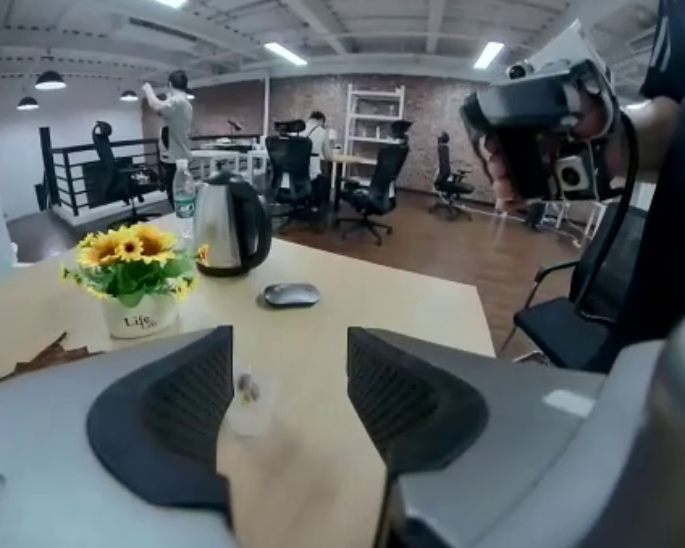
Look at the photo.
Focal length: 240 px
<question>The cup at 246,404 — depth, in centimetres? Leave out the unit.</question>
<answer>28.4</answer>
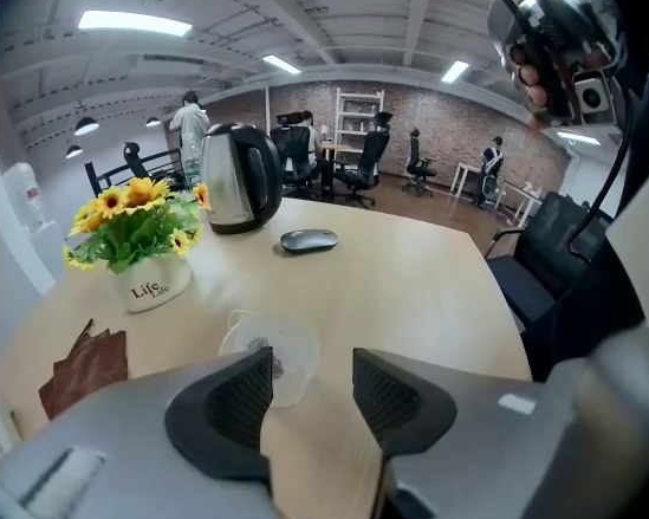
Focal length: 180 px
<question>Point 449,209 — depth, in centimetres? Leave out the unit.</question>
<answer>287.4</answer>
